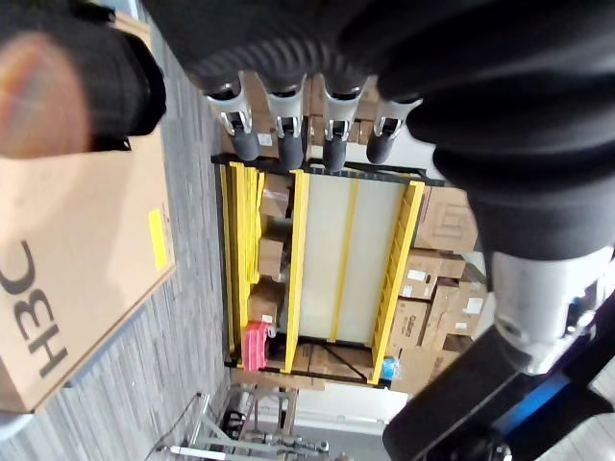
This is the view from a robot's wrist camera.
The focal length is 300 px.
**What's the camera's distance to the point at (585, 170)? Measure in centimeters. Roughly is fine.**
6

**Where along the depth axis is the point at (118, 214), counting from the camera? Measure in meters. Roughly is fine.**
0.42

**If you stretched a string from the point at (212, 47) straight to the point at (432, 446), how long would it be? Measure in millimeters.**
260

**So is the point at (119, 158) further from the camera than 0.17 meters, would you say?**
Yes

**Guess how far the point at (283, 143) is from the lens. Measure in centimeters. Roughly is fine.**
18

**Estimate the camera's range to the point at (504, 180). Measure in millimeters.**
68

